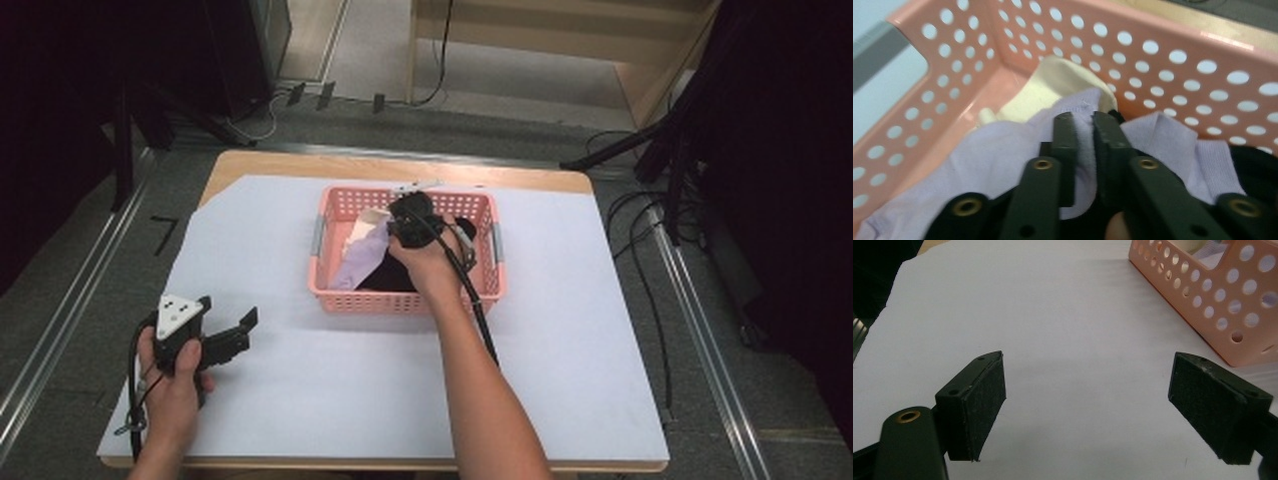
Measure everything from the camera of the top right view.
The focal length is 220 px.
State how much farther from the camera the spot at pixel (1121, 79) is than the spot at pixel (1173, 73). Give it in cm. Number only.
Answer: 2.4
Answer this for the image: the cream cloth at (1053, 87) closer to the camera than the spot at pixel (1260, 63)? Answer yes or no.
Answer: No.
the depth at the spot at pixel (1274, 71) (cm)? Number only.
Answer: 9.7
